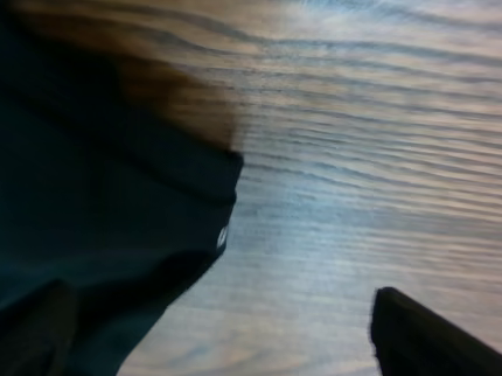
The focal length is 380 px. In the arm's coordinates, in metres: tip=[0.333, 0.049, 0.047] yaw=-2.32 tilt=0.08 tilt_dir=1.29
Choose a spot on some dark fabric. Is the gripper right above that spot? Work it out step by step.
Dark fabric: at (28, 185)
Spot straight below the gripper: (234, 185)
Gap right in the image ≈ -0.079 m
Gap up in the image ≈ -0.001 m
Image right, in the arm's axes = (cos(yaw), sin(yaw)) = (cos(-2.32), sin(-2.32)) = (-0.681, -0.732)
Image up, in the arm's axes = (-sin(yaw), cos(yaw)) = (0.732, -0.681)
Move = gap right × image right + gap up × image up = -0.079 × (-0.681, -0.732) + (-0.001) × (0.732, -0.681) = (0.053, 0.059) m
New position = tip + move = (0.333, 0.049) + (0.053, 0.059) = (0.386, 0.108) m
Length of the move = √(0.053² + 0.059²) = 0.079 m
Lined up (within 0.02 m)? 0.079 ≥ 0.02, so no
